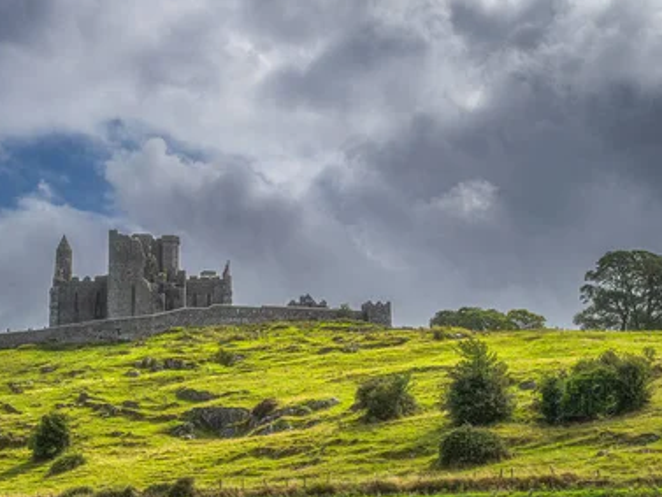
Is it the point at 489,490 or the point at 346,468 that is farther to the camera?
the point at 346,468

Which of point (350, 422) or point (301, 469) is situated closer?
point (301, 469)

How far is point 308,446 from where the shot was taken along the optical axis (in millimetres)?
65416

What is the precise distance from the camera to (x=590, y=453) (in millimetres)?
50363

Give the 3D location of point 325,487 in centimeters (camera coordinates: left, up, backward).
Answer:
(29, -1261, -4930)

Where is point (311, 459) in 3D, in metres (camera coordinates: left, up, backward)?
(1.28, -13.83, -61.24)

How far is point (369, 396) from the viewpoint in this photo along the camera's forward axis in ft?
237

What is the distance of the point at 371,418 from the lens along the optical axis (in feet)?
234

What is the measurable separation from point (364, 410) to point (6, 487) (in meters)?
27.9

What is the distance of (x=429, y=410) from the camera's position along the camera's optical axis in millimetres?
72704

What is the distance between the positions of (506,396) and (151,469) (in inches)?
1003

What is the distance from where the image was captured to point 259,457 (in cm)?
6553

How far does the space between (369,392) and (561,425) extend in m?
17.3

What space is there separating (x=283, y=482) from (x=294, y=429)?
21122mm

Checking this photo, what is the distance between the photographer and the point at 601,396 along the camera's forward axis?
60.9 m

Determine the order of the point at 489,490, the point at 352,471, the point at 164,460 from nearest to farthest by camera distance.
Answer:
the point at 489,490, the point at 352,471, the point at 164,460

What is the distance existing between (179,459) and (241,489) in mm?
17236

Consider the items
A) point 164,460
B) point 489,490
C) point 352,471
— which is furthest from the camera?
point 164,460

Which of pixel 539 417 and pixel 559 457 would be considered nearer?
pixel 559 457

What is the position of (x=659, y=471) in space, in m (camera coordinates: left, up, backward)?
(-14.82, -10.09, -42.80)

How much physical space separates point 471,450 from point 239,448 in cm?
2176

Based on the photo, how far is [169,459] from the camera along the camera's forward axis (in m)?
70.1

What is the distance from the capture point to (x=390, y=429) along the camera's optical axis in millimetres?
66323
